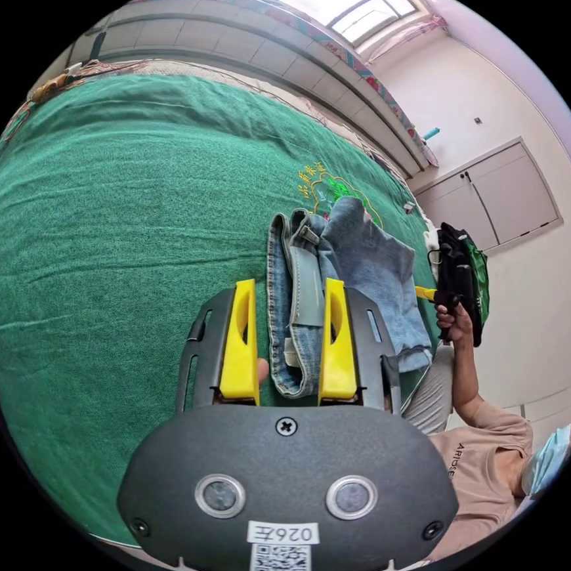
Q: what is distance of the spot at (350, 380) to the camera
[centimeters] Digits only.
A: 6.4
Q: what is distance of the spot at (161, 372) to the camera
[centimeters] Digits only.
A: 13.1
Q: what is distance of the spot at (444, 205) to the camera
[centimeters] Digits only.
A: 174.8
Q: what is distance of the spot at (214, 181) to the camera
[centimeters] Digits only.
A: 20.7
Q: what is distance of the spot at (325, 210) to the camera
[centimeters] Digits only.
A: 33.4
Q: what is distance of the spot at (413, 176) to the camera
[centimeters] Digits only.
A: 199.9
